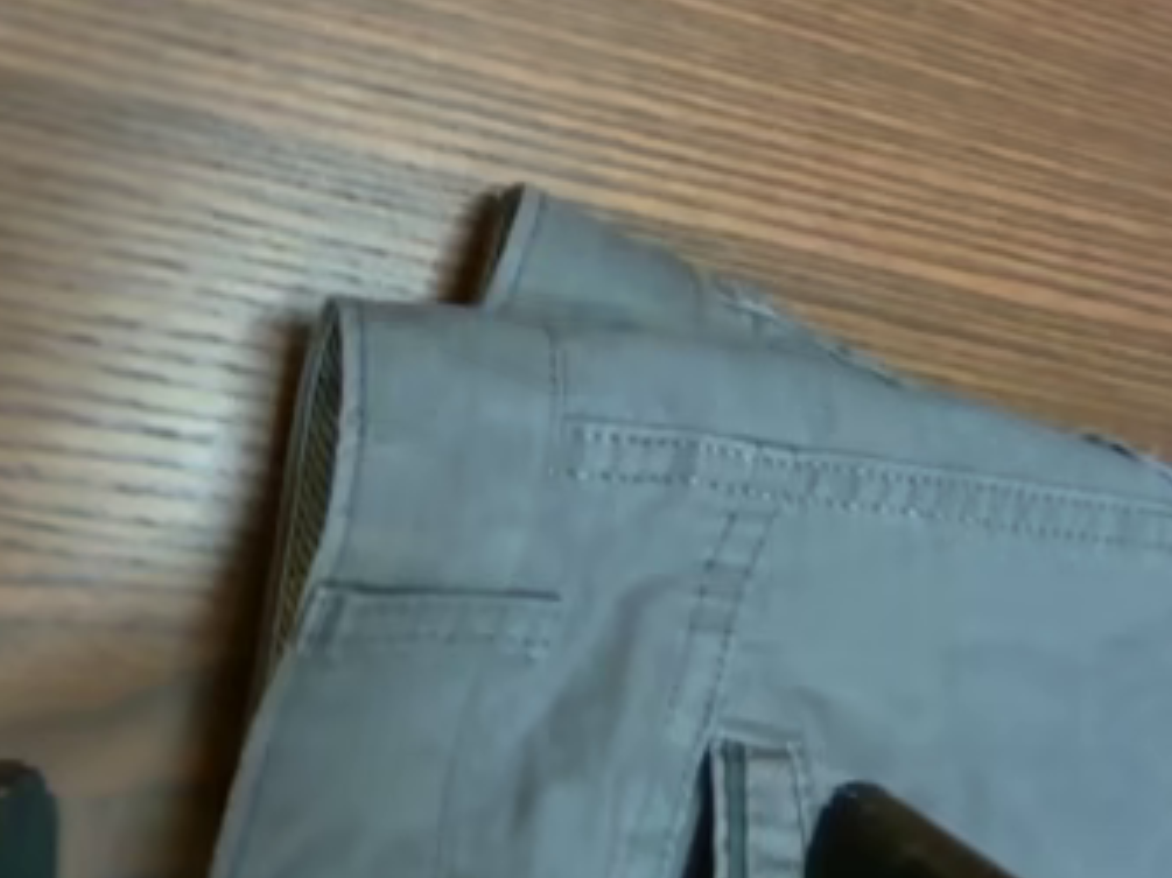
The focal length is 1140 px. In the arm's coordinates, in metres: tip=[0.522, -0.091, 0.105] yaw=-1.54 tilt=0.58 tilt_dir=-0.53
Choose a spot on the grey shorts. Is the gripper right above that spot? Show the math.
Grey shorts: pixel (697, 578)
Going straight down, the gripper lands at: (237, 641)
Gap right in the picture ≈ 0.080 m
Gap up in the picture ≈ 0.010 m
Picture right, in the arm's axes = (cos(yaw), sin(yaw)) = (cos(-1.54), sin(-1.54)) = (0.031, -1.000)
Picture up, in the arm's axes = (-sin(yaw), cos(yaw)) = (1.000, 0.031)
Move = gap right × picture right + gap up × picture up = 0.080 × (0.031, -1.000) + 0.010 × (1.000, 0.031) = (0.012, -0.080) m
Goal = tip + move = (0.522, -0.091) + (0.012, -0.080) = (0.534, -0.171) m
Distance to move = √(0.012² + (-0.080)²) = 0.081 m
Lined up (within 0.02 m)? 0.081 ≥ 0.02, so no
